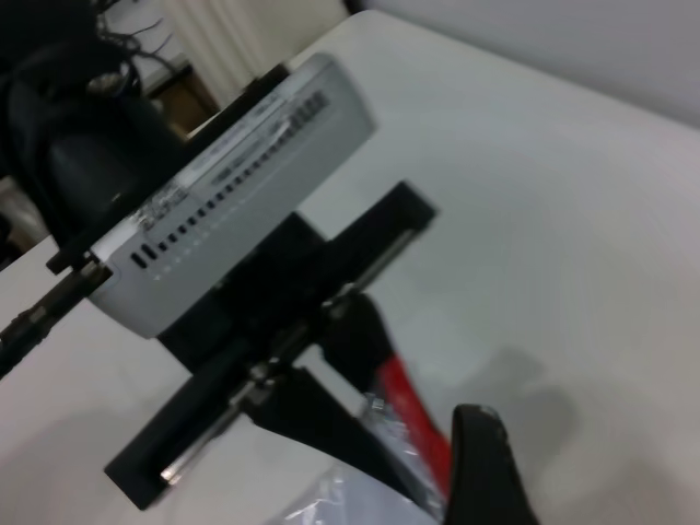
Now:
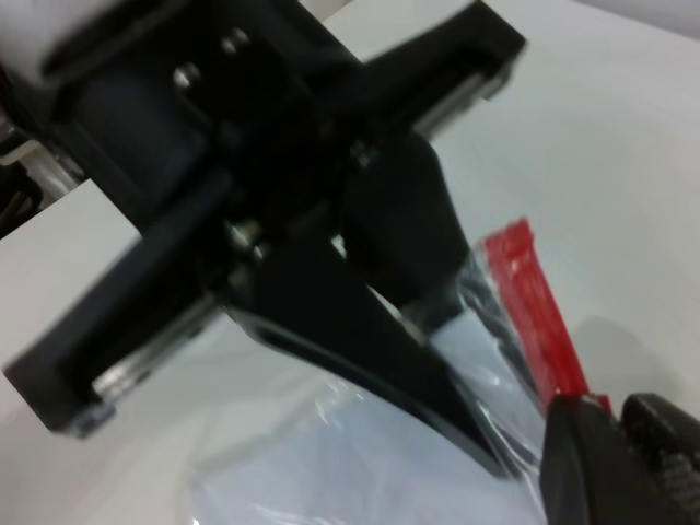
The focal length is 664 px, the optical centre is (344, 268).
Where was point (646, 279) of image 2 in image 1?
[576, 330]
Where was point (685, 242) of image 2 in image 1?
[606, 298]
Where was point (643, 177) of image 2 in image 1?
[573, 241]
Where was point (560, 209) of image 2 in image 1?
[506, 269]
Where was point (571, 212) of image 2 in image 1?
[515, 272]
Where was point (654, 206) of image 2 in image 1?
[582, 266]
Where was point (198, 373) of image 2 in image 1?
hidden
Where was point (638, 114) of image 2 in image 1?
[569, 184]
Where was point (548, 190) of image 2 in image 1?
[496, 252]
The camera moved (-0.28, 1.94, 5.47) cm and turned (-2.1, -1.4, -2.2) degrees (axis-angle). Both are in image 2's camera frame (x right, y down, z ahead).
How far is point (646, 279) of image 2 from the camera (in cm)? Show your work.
Same point in image 1: (576, 330)
Lens distortion: small
With the camera's turn undone = (576, 330) rotated by (2.1, 1.4, 2.2) degrees = (592, 315)
Shift in x = 592 - 646 = -54 px
Pixels from centre = 592 - 344 = 248 px
Depth = (focal length * move right - pixels from centre * move ahead) / shift = (664 * (-0.28) - 248 * 5.47) / (-54) = (-185.92 - 1356.56) / (-54) = -1542.48 / (-54) = 28.6 cm
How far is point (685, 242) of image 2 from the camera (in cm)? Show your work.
Same point in image 1: (606, 298)
Lens distortion: small
With the camera's turn undone = (606, 298) rotated by (2.1, 1.4, 2.2) degrees = (624, 284)
Shift in x = 624 - 685 = -61 px
Pixels from centre = 624 - 344 = 280 px
Depth = (focal length * move right - pixels from centre * move ahead) / shift = (664 * (-0.28) - 280 * 5.47) / (-61) = (-185.92 - 1531.6) / (-61) = -1717.52 / (-61) = 28.2 cm
